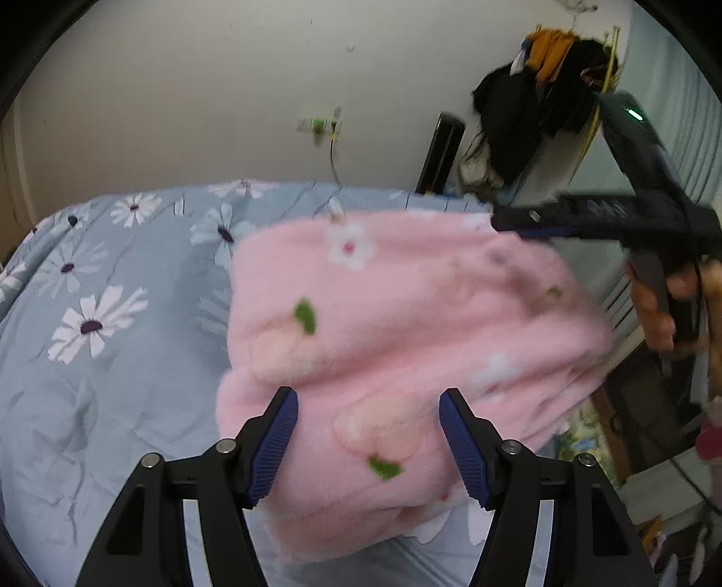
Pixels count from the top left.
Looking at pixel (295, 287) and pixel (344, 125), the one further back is pixel (344, 125).
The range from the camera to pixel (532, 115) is 108 centimetres.
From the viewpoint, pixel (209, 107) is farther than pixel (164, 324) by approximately 77 centimetres.
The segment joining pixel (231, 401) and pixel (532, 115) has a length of 188 centimetres.
